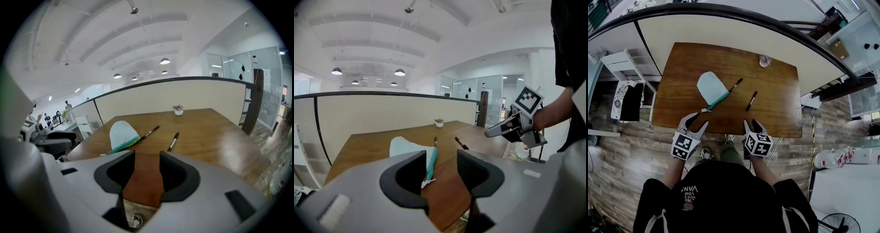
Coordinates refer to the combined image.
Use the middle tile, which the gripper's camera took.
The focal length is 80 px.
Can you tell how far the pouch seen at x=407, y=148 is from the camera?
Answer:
279 mm
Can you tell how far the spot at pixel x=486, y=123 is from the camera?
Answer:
3426 mm
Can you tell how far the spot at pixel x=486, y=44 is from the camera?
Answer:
1409 mm
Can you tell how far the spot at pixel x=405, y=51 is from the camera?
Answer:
3056 mm
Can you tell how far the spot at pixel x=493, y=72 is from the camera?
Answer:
2836 mm
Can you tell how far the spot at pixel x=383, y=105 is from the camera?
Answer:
474 mm
